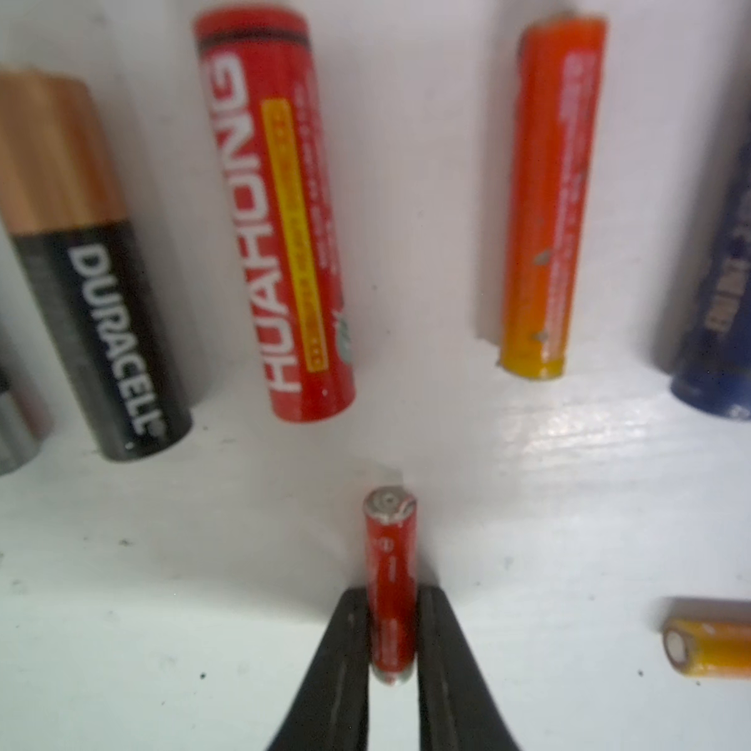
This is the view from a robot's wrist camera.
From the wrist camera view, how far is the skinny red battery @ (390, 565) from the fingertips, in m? Looks like 0.021m.
